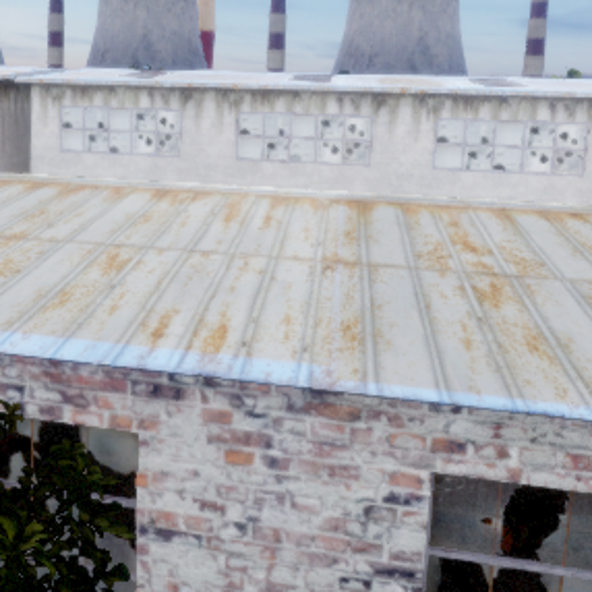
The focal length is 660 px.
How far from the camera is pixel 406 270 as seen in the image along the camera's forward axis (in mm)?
8363

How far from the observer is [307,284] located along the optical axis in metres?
7.75

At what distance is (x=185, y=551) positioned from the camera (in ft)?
21.4

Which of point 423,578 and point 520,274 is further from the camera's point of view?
point 520,274

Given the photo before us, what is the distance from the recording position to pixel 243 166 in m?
27.6

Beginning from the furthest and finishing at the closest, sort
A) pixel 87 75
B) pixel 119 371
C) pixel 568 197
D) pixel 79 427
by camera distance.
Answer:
1. pixel 87 75
2. pixel 568 197
3. pixel 79 427
4. pixel 119 371

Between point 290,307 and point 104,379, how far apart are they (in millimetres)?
2092

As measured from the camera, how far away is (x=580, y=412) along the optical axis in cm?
567

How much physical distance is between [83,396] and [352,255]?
400 cm

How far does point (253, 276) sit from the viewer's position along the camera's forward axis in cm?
789

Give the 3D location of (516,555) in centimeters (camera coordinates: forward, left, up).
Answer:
(1227, -349, -413)

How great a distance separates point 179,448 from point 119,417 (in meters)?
0.62

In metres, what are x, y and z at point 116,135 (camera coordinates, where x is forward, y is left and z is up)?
(38.56, 11.00, 9.83)

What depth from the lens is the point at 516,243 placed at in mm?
9564

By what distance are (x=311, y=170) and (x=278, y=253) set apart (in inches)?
764

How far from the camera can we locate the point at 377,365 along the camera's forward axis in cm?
613

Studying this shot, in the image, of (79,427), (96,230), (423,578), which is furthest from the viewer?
(79,427)

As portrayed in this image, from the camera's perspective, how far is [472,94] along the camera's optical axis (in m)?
25.8

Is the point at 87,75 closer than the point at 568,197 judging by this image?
No

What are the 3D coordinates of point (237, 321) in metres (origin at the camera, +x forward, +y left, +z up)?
(6.74, 0.62, -0.23)

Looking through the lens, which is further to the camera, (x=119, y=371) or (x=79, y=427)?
(x=79, y=427)

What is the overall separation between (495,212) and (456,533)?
5.63 metres

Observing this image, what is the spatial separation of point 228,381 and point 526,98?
2379cm
